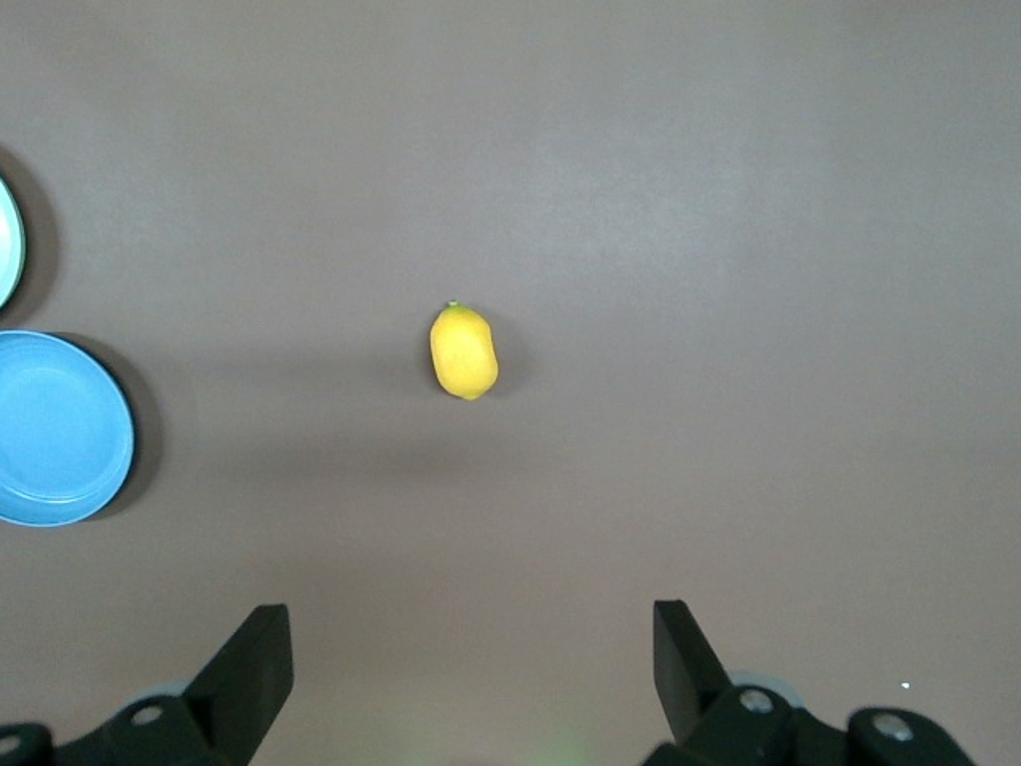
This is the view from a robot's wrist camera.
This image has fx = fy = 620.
(1) Looking at the picture, what's the actual width of the lemon at column 466, row 366?
Solution: Approximately 5.7 centimeters.
(2) Estimate the physical length of the lemon at column 466, row 366 from the picture.
Solution: Approximately 9.4 centimeters.
